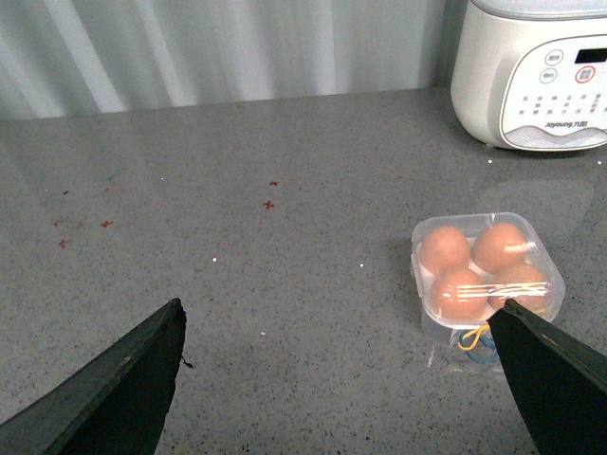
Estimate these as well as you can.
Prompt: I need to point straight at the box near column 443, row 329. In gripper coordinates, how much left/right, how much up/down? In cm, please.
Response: 10.1 cm right, 14.2 cm down.

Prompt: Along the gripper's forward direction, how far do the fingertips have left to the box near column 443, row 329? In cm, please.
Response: 13.9 cm.

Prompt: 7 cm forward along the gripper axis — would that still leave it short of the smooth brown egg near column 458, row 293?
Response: Yes.

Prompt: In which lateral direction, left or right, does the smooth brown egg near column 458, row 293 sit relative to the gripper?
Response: Right.

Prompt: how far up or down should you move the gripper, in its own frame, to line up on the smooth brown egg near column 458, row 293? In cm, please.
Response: 10.7 cm down.

